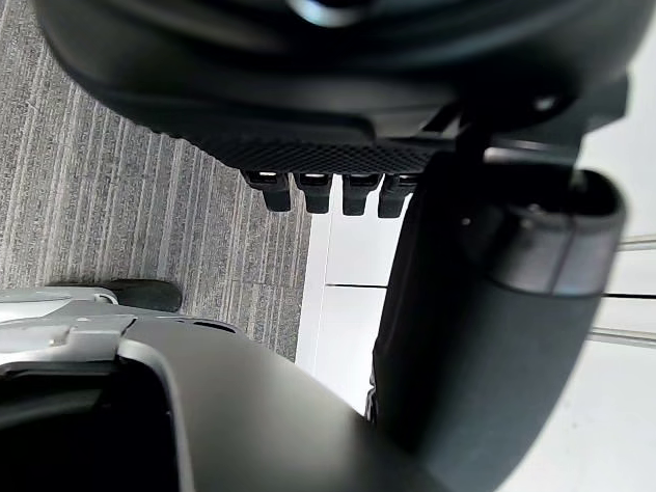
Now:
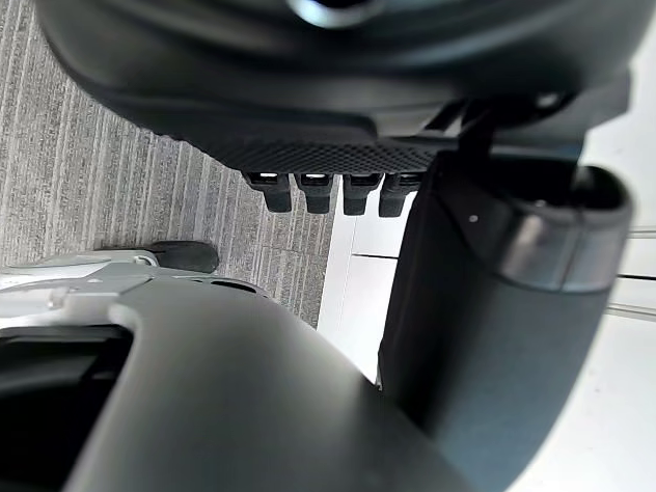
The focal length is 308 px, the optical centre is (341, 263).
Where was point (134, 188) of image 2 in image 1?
[93, 228]
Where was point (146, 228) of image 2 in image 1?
[105, 268]
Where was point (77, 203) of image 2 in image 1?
[31, 246]
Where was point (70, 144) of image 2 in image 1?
[25, 187]
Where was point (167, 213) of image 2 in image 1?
[128, 251]
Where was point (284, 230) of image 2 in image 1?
[256, 263]
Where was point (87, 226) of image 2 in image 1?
[42, 269]
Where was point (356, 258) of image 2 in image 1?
[331, 289]
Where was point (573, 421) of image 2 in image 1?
[554, 462]
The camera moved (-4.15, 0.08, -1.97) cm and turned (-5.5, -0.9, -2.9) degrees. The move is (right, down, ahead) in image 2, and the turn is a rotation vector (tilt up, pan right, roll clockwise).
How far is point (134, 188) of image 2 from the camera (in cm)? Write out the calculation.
Match in image 1: (93, 228)
Lens distortion: small
With the camera's turn undone = (93, 228) rotated by (5.5, 0.9, 2.9) degrees = (99, 186)
Disparity in x = 99 - 134 = -35 px
Pixels from centre = 99 - 341 = -242 px
Depth = (focal length × move right - pixels from centre × move ahead) / disparity = (308 × (-4.15) - (-242) × (-1.97)) / (-35) = (-1278.2 - 476.74) / (-35) = -1754.94 / (-35) = 50.1 cm
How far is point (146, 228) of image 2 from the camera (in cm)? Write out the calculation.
Match in image 1: (105, 268)
Lens distortion: small
With the camera's turn undone = (105, 268) rotated by (5.5, 0.9, 2.9) degrees = (112, 227)
Disparity in x = 112 - 146 = -34 px
Pixels from centre = 112 - 341 = -229 px
Depth = (focal length × move right - pixels from centre × move ahead) / disparity = (308 × (-4.15) - (-229) × (-1.97)) / (-34) = (-1278.2 - 451.13) / (-34) = -1729.33 / (-34) = 50.9 cm
